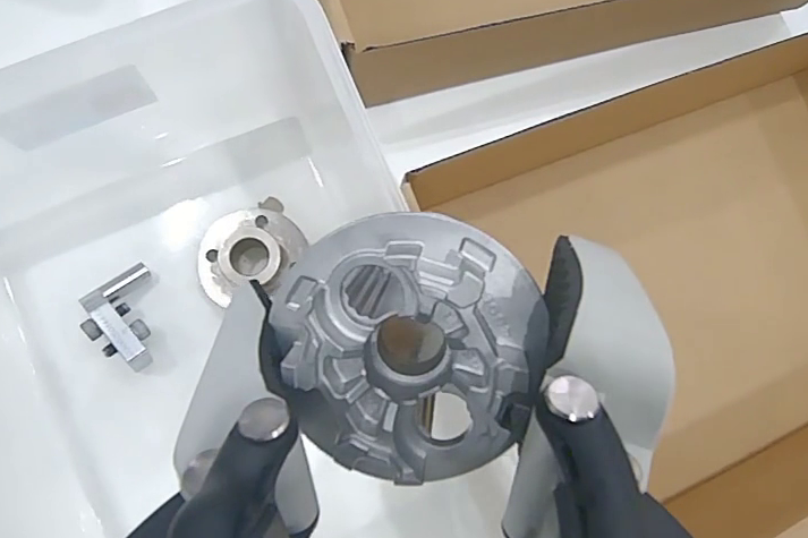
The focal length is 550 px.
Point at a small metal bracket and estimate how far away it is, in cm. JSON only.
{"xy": [104, 305], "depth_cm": 25.9}
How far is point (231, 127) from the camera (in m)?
0.284
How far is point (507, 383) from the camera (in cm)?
10.7
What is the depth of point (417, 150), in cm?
30.1
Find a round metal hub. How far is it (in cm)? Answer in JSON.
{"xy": [401, 313], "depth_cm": 10.8}
